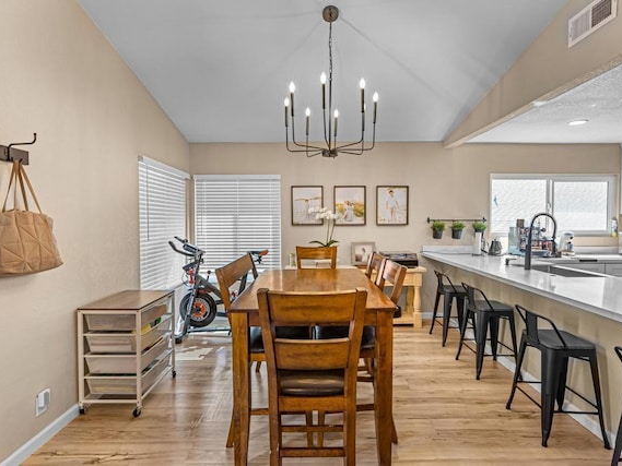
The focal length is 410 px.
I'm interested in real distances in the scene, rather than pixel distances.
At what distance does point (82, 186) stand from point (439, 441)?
2826mm

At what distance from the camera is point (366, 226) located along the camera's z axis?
17.0 ft

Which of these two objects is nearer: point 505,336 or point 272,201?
point 505,336

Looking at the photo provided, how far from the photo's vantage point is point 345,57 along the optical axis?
3.53 m

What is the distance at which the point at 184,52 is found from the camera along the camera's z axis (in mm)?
3416

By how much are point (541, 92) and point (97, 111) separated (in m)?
3.32

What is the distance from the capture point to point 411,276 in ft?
15.6

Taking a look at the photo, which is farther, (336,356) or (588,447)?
(588,447)

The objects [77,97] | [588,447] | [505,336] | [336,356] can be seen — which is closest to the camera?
[336,356]

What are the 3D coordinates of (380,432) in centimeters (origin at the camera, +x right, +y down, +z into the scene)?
(35, 101, 205)

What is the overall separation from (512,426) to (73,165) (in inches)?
130

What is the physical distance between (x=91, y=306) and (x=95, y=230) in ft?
1.77

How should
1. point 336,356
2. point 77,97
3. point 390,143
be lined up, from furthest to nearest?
1. point 390,143
2. point 77,97
3. point 336,356

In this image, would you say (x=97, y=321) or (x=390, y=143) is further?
(x=390, y=143)

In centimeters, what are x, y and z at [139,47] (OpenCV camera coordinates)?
(-139, -151, 329)

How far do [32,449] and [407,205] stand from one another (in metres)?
4.29

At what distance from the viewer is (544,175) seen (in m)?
5.16

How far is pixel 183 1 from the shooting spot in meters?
2.88

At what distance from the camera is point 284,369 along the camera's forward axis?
184cm

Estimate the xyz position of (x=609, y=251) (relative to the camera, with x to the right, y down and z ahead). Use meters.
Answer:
(3.75, 0.23, 5.10)

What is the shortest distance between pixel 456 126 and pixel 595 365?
316 centimetres

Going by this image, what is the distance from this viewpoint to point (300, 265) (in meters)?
3.77

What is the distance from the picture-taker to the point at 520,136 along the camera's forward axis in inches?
185
